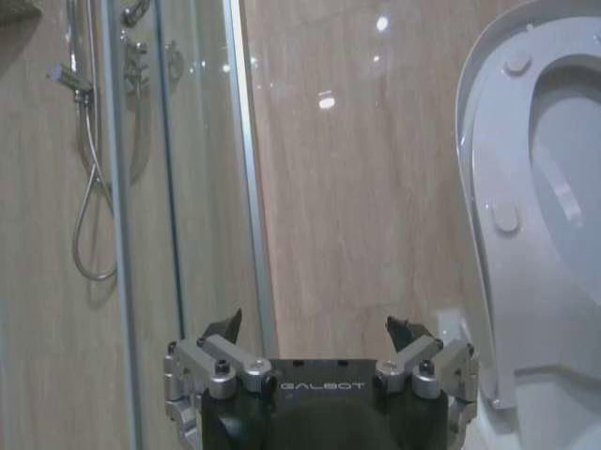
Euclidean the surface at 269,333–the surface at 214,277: 24.7cm.
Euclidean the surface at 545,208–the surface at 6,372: 137.6cm.
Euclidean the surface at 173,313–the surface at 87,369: 66.2cm.
